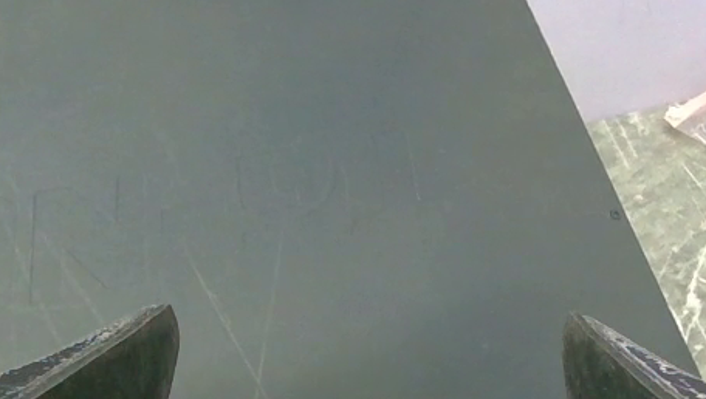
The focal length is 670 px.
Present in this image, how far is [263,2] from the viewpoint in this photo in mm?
338

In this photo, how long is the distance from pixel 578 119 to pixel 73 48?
244 mm

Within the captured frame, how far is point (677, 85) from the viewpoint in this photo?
83.5cm

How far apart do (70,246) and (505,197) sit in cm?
19.0

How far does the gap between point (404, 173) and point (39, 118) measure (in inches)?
6.23

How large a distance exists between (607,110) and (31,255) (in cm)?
71.9

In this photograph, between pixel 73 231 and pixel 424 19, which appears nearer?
pixel 73 231

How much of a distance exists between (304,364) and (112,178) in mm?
111

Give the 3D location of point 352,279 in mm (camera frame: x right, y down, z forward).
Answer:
(0, 34, 284)

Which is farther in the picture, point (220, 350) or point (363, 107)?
point (363, 107)

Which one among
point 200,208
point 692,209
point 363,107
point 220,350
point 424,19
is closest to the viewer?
point 220,350

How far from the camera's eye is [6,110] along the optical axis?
0.952 ft

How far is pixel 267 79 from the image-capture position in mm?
320

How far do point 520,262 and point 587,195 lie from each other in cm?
5.5

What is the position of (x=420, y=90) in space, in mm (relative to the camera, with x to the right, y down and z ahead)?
(34, -53, 333)

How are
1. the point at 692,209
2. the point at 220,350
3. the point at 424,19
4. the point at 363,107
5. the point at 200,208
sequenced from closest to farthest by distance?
the point at 220,350 < the point at 200,208 < the point at 363,107 < the point at 424,19 < the point at 692,209

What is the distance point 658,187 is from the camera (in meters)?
0.726

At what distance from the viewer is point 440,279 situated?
0.291m

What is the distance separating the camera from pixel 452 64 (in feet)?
1.128

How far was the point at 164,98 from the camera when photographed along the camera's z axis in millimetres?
306

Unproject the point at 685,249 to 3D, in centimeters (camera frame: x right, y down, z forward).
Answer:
(34.0, 5.1, 65.8)

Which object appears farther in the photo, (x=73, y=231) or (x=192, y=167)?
(x=192, y=167)

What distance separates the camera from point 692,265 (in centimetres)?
64.3
